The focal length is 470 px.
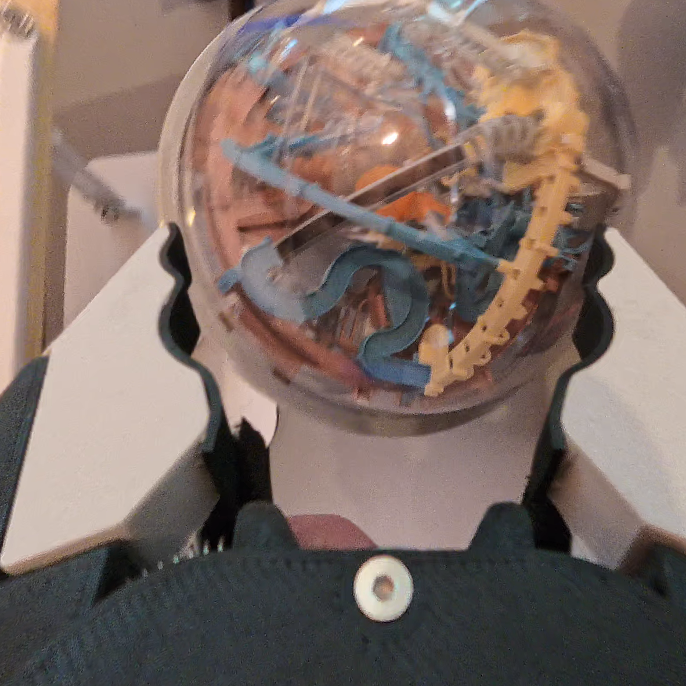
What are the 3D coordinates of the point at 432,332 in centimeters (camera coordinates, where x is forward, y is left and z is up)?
(13.6, -2.7, 0.5)

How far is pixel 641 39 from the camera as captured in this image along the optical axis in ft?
0.863

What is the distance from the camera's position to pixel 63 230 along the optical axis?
0.378 m

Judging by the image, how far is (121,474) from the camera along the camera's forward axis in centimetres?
7.2

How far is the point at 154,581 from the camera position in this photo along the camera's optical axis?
0.188 feet

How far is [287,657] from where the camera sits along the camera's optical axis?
51mm

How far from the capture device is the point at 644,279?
3.75 inches

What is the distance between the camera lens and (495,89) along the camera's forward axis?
0.122 meters

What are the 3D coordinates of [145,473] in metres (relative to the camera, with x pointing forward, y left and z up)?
(0.071, 0.026, -0.017)

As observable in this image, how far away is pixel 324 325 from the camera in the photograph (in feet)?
0.441

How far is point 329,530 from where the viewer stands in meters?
0.339

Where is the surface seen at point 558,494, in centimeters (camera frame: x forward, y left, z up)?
(7.3, -3.3, -2.2)
